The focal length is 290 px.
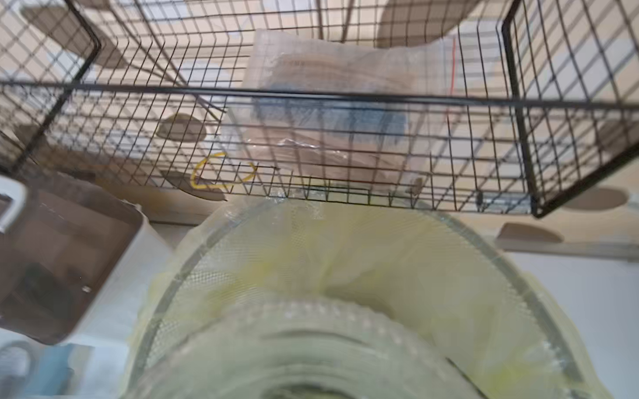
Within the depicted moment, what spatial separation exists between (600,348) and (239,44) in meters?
0.57

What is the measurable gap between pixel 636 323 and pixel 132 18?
0.70 metres

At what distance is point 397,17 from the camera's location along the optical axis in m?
0.26

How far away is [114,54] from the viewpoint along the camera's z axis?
1.019 feet

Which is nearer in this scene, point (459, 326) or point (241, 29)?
point (459, 326)

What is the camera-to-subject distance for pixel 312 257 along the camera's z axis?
301 mm

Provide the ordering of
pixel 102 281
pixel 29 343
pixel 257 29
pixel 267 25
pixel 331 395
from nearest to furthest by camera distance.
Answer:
pixel 331 395 < pixel 257 29 < pixel 267 25 < pixel 102 281 < pixel 29 343

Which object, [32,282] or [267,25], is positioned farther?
[32,282]

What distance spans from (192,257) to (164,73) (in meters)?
0.21

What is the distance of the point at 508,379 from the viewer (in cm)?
16.9

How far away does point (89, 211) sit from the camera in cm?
37.7

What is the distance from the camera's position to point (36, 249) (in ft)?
1.07

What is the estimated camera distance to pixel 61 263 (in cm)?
34.5

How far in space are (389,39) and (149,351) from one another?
0.31 meters

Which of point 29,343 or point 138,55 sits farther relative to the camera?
point 29,343

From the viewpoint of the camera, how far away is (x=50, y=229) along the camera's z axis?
34.1cm

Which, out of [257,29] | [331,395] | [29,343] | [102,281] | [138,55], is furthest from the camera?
[29,343]

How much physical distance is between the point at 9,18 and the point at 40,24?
0.04 meters

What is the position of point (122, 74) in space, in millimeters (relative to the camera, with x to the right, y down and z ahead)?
(-227, -134, 326)

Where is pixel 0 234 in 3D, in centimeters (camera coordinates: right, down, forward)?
(-40.1, 4.1, 33.8)

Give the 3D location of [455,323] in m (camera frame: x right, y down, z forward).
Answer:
(0.094, 0.081, 0.211)

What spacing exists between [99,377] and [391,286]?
1.587ft

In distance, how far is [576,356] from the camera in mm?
162
